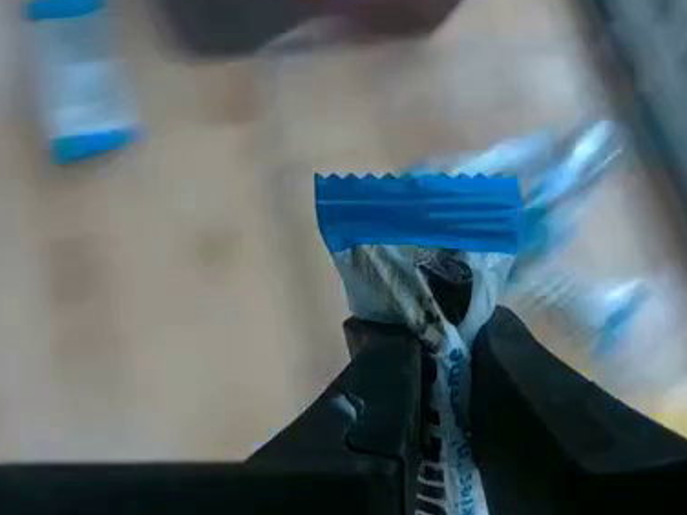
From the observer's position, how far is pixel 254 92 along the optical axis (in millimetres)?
333

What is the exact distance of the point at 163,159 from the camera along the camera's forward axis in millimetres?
312

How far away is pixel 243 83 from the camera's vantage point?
333 millimetres

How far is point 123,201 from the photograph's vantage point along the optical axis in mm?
302

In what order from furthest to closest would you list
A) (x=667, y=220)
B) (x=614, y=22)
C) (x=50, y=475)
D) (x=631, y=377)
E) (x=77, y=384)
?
(x=614, y=22), (x=667, y=220), (x=631, y=377), (x=77, y=384), (x=50, y=475)

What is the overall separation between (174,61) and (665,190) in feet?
1.012

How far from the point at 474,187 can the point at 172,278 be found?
0.751ft

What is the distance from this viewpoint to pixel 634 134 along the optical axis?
1.237ft

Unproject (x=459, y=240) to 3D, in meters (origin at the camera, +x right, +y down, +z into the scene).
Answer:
(0.018, -0.003, 0.093)

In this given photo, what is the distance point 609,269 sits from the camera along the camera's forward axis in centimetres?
34.5

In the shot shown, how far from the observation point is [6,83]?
30.8 cm

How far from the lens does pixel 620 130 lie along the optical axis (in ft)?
1.238

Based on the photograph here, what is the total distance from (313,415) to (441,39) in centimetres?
34.5

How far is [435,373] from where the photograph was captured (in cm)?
9.3

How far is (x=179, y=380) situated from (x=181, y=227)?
0.246 feet

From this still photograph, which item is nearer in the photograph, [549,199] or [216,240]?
[216,240]

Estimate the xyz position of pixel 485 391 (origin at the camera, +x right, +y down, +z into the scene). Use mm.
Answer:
(22, 20, 89)

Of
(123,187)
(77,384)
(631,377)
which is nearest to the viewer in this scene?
(77,384)

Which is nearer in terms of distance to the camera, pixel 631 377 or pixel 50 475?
pixel 50 475

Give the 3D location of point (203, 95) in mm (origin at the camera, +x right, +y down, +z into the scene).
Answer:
(-75, -87, 326)

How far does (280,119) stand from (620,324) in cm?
22.2

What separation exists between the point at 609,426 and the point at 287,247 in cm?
25.5

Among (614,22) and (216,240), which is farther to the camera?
(614,22)
